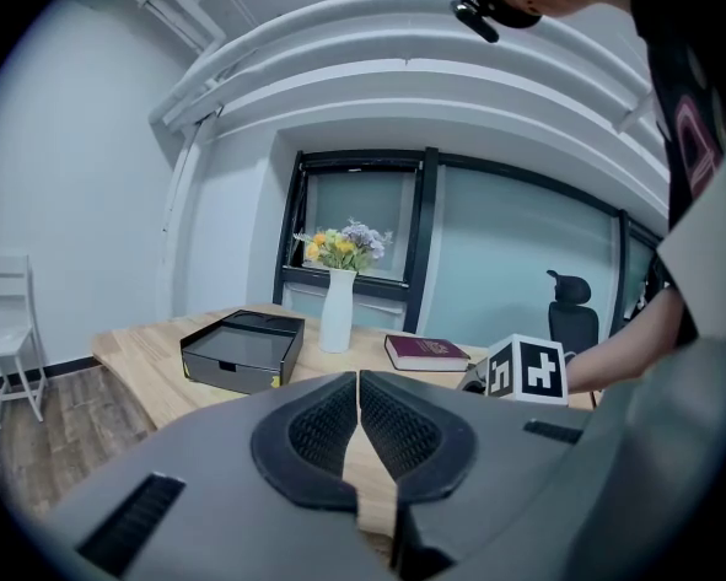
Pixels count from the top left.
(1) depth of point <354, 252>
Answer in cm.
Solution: Close to 52.2 cm.
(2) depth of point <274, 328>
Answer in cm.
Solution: Close to 42.1 cm.
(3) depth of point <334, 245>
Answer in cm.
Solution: Close to 50.9 cm.
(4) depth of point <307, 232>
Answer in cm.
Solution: Close to 132.8 cm.
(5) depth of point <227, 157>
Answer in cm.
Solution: Close to 97.7 cm.
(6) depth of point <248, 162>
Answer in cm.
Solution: Close to 92.5 cm.
